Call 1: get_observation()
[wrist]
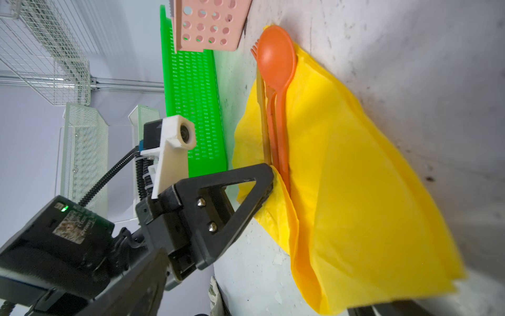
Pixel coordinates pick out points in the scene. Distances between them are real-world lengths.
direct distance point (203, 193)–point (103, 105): 0.742 m
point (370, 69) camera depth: 0.089 m
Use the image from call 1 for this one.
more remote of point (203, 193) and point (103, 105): point (103, 105)
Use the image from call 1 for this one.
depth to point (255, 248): 0.246 m
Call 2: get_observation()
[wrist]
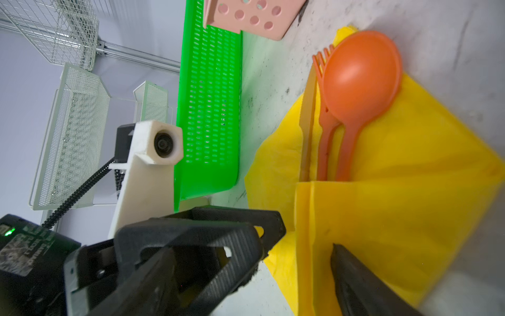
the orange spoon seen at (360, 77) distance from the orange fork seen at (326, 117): 0.035 m
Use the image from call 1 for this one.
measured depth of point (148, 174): 0.188 m
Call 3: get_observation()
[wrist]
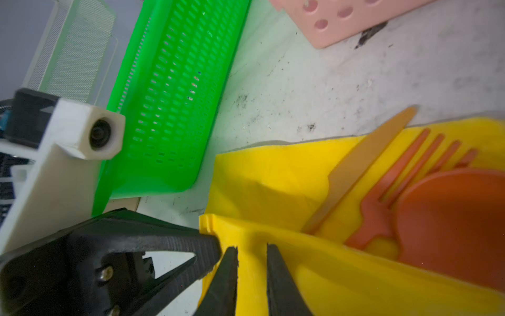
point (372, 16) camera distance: 0.107 m
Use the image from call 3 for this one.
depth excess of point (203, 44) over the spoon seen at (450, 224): 0.126 m
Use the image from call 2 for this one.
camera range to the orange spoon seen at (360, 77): 0.094 m
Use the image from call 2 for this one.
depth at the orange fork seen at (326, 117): 0.126 m
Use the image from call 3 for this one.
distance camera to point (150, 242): 0.103 m
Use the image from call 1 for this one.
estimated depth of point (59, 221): 0.137 m
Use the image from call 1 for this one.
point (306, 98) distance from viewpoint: 0.124 m
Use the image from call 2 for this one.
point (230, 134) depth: 0.282 m
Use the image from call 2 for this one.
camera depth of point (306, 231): 0.090 m
